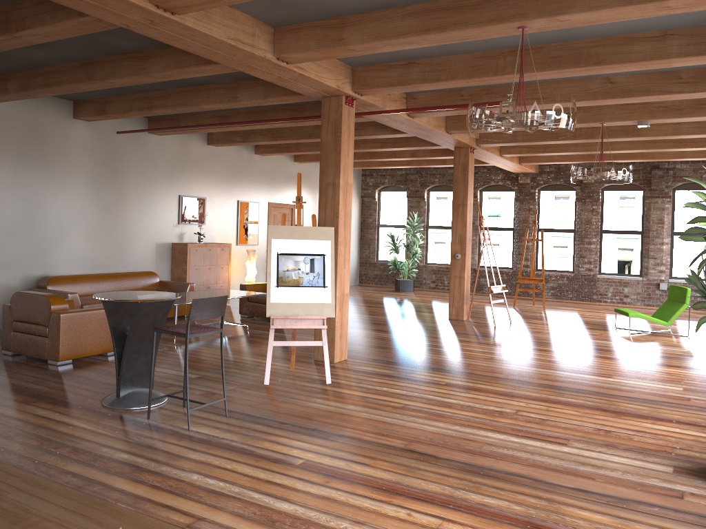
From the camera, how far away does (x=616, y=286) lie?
14082mm

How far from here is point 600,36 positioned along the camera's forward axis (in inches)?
220

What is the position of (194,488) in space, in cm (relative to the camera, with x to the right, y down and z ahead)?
(-92, 147, 357)

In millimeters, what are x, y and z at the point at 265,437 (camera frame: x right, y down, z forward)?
(-639, 1472, 4475)

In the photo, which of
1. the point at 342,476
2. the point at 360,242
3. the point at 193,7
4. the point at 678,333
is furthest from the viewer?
the point at 360,242

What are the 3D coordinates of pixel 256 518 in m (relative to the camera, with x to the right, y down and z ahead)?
(-0.51, 1.49, 3.22)

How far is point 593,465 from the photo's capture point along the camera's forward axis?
4112 mm

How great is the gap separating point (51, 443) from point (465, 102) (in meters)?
5.92

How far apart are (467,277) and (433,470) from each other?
7.21 m

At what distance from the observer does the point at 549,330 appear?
1006cm

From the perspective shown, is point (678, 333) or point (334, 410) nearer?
point (334, 410)

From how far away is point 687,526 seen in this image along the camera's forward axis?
129 inches

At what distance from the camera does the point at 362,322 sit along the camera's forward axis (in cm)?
1032

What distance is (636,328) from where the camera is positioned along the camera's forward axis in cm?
1053

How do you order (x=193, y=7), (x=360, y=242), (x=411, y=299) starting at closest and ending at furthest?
(x=193, y=7) → (x=411, y=299) → (x=360, y=242)

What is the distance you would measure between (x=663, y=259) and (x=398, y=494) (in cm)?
1209

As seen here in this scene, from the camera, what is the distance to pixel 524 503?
11.5ft

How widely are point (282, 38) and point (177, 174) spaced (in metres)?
6.28

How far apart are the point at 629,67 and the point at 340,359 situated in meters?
4.31

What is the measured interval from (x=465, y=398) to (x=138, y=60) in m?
4.85

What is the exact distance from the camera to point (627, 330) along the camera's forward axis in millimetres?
10255

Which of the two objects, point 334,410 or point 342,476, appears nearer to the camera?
point 342,476

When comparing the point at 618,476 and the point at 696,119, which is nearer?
the point at 618,476
